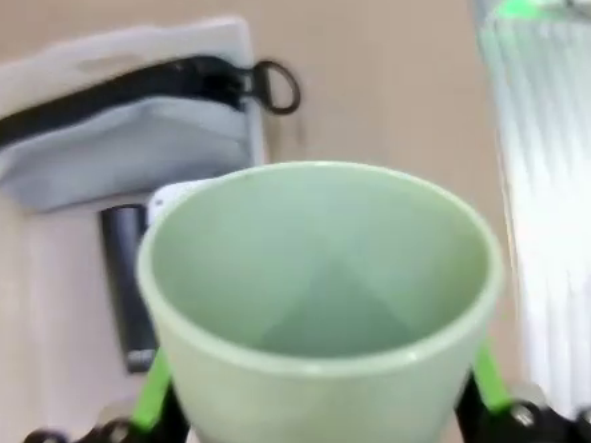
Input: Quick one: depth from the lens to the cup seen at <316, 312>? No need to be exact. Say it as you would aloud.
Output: sixteen centimetres
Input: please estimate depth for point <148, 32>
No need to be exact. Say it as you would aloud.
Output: thirty-two centimetres
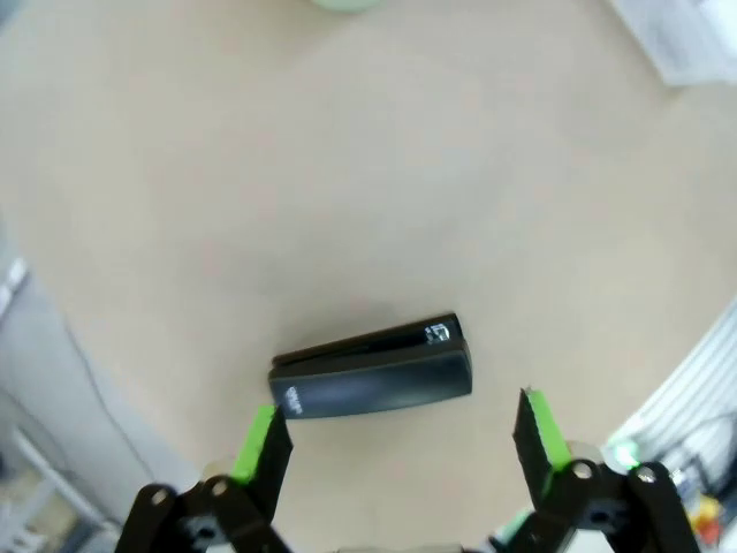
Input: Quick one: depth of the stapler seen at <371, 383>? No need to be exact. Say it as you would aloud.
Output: twenty-two centimetres
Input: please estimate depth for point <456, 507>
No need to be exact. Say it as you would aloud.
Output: thirty centimetres
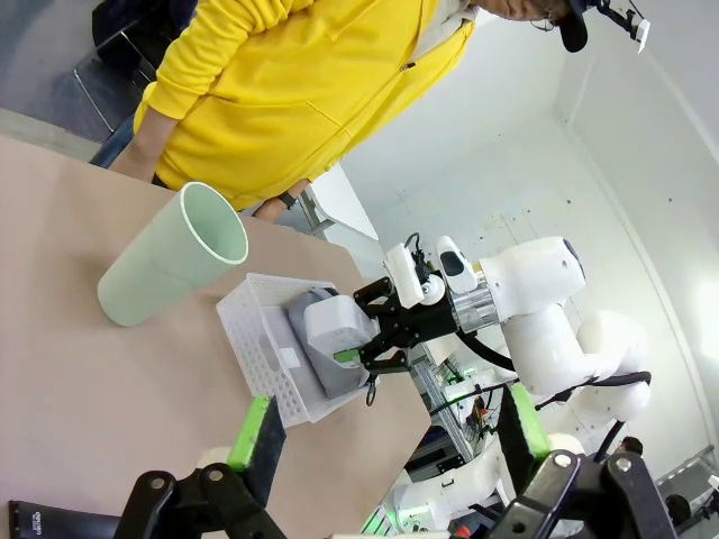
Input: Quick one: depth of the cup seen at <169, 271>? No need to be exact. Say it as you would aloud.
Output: thirty-four centimetres
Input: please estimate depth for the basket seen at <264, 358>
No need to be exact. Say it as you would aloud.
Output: fifty-one centimetres
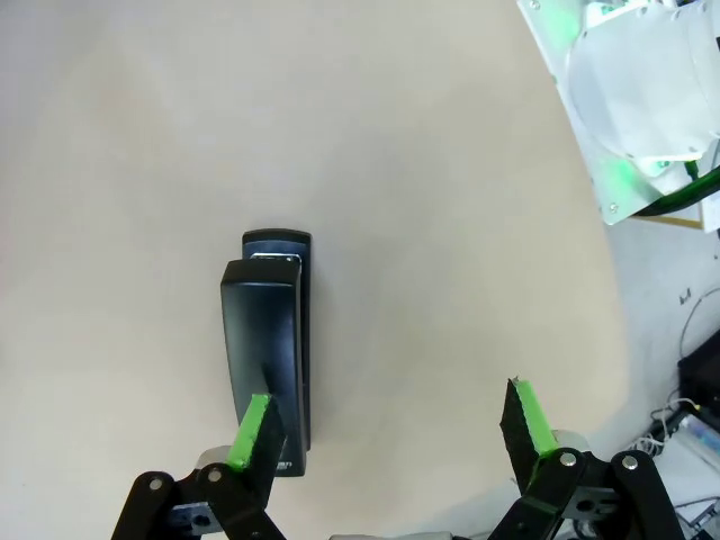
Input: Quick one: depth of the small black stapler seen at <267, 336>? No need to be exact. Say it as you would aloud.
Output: fifteen centimetres
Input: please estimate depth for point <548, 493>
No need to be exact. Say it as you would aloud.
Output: eight centimetres
